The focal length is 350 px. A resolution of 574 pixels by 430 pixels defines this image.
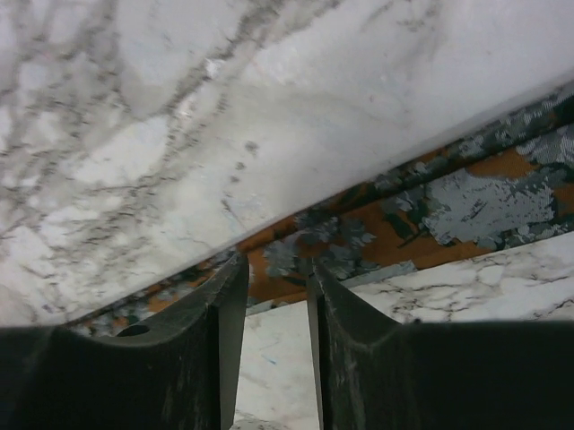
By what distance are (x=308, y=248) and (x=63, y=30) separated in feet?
0.514

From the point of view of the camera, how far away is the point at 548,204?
0.134 meters

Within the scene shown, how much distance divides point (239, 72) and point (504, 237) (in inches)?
5.14

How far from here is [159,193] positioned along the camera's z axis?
0.188m

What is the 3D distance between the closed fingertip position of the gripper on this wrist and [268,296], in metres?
0.052

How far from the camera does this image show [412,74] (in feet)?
0.425

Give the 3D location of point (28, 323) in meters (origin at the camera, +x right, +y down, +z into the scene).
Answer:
(-0.215, 0.087, 0.285)

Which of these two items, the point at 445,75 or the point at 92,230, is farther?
the point at 92,230

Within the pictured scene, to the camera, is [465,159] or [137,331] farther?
[465,159]

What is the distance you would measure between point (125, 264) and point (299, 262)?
0.116m

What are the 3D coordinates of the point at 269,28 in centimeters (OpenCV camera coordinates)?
(-0.8, -7.5, 13.8)

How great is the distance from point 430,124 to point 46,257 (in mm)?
256

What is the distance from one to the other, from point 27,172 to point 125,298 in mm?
99

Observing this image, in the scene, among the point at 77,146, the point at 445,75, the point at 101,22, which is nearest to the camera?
the point at 445,75

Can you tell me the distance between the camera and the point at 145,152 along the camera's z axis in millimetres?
180

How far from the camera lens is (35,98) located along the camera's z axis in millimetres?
187

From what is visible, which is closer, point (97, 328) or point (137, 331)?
point (137, 331)

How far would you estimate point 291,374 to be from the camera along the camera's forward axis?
0.709ft

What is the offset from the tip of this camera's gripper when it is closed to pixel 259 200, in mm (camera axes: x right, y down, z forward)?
(-9, -28, 22)

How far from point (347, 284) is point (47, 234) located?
19.9 cm

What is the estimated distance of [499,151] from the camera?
0.431 feet

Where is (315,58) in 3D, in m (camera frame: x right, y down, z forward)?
(0.010, -0.062, 0.137)

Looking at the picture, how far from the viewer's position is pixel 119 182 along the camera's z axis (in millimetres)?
193

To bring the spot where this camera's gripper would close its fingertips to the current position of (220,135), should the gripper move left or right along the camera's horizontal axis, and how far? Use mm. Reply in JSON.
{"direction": "left", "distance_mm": 27}

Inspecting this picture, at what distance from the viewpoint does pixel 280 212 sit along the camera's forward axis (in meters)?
0.171

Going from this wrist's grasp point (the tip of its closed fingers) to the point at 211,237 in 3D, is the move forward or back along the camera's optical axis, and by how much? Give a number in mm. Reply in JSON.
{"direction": "forward", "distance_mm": 41}

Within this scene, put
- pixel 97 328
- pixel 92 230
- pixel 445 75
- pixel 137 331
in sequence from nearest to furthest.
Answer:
1. pixel 137 331
2. pixel 445 75
3. pixel 92 230
4. pixel 97 328
